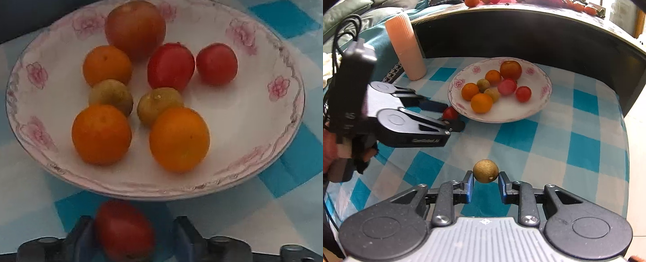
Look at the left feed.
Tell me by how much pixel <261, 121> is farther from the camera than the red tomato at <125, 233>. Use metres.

0.055 m

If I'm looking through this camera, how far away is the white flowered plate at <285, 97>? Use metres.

0.192 m

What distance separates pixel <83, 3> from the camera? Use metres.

0.274 m

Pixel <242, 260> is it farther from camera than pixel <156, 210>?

no

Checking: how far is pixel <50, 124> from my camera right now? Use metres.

0.193 m

